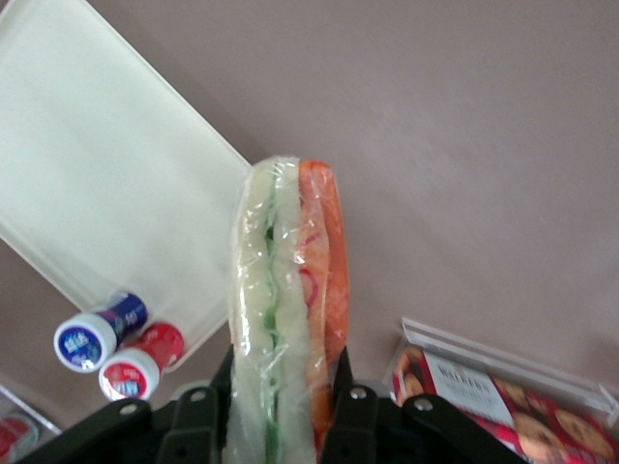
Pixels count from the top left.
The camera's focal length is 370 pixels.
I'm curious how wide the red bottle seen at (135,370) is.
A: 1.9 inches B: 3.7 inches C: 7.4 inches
A: 1.9 inches
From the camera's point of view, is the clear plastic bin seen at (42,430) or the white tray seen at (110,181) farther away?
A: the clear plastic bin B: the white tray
A: the clear plastic bin
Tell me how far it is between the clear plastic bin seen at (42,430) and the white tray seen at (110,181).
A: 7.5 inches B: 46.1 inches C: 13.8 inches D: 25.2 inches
C: 13.8 inches
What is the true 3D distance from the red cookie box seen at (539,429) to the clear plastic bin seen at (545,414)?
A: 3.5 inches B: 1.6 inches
B: 1.6 inches
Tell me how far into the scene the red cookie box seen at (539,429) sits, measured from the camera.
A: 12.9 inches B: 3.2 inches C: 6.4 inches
A: 12.9 inches
